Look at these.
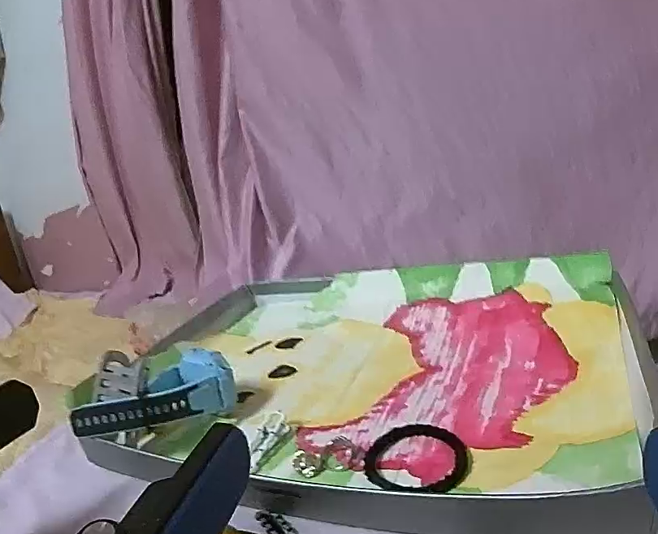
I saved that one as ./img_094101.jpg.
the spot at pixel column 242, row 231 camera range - 1069mm
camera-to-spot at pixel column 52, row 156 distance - 1887mm
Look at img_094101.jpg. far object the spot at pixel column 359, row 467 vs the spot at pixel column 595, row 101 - The spot at pixel column 595, row 101
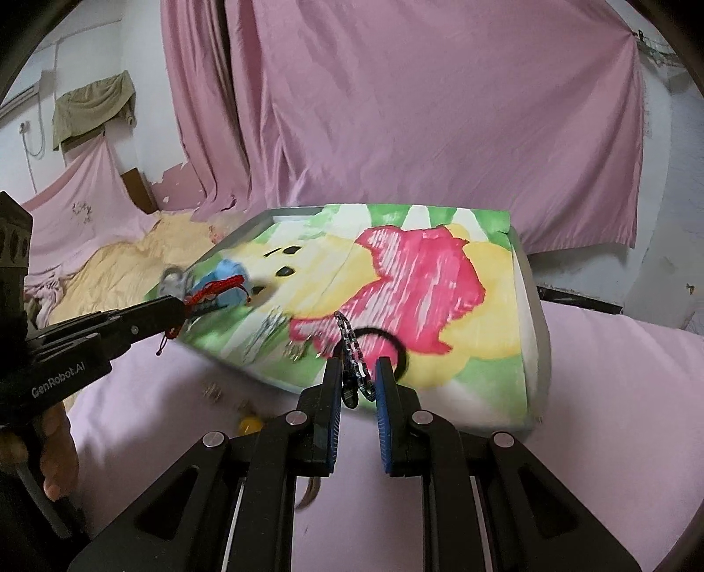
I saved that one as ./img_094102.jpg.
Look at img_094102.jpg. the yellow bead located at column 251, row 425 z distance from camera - 150mm
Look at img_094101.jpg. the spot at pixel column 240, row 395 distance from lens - 351mm
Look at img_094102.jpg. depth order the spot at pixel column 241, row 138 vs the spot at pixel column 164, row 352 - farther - The spot at pixel column 241, row 138
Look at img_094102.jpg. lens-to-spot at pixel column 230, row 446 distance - 66mm
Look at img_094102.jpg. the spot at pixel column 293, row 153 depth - 852mm
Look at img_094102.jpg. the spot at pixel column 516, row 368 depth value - 161mm
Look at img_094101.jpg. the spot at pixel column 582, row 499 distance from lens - 151mm
